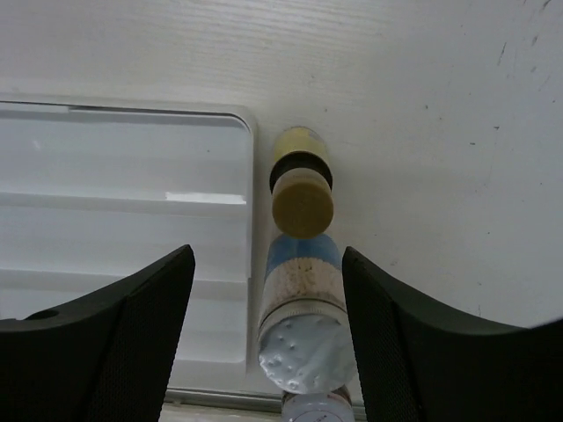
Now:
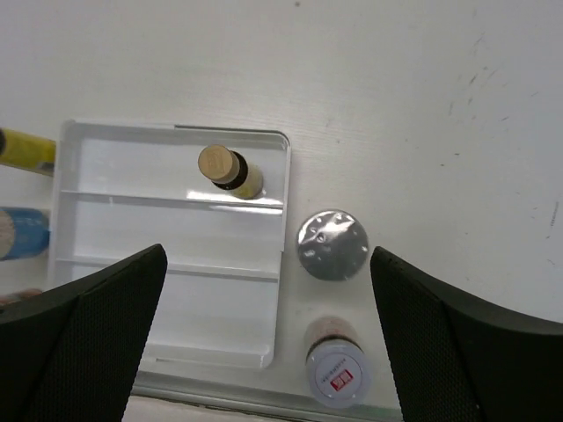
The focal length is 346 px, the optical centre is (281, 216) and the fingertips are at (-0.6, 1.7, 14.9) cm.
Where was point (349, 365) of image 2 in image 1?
[330, 419]
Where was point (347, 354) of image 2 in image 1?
[329, 411]
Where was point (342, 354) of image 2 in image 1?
[323, 411]
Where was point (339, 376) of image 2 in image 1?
out of view
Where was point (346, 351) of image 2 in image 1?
[327, 408]
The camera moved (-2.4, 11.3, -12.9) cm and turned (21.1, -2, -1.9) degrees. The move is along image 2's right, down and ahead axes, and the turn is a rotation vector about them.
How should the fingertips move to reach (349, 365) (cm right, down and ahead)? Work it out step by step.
Match in image 1: (330, 419)
Lens distortion: small
Corrected for the turn = (330, 419) rotated by (-21.1, 2, 1.9) degrees = (352, 656)
Shift in y = 656 - 365 = 291 px
Pixels from centre = 656 - 216 = 440 px
Depth = (focal length * move down - pixels from centre * move ahead) / shift = (346 * 11.3 - 440 * (-12.9)) / 291 = (3909.8 - (-5676)) / 291 = 9585.8 / 291 = 32.9 cm
Right of the camera ≈ 6.5 cm
Down from the camera ≈ 14.4 cm
From the fingertips = (right, down, depth) - fingertips = (6.5, 14.4, 32.9) - (-0.6, 1.7, 14.9) = (7.1, 12.7, 18.0) cm
If I closed now, would that point be between the fingertips? no
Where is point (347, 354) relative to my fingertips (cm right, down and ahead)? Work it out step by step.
Match in image 1: (329, 411)
Lens distortion: small
Corrected for the turn = (329, 411) rotated by (-21.1, 2, 1.9) degrees = (350, 641)
Shift in y = 641 - 354 = 287 px
Pixels from centre = 641 - 216 = 425 px
Depth = (focal length * move down - pixels from centre * move ahead) / shift = (346 * 11.3 - 425 * (-12.9)) / 287 = (3909.8 - (-5482.5)) / 287 = 9392.3 / 287 = 32.7 cm
Right of the camera ≈ 6.3 cm
Down from the camera ≈ 13.2 cm
From the fingertips = (right, down, depth) - fingertips = (6.3, 13.2, 32.7) - (-0.6, 1.7, 14.9) = (6.9, 11.5, 17.8) cm
If I closed now, would that point be between the fingertips? no
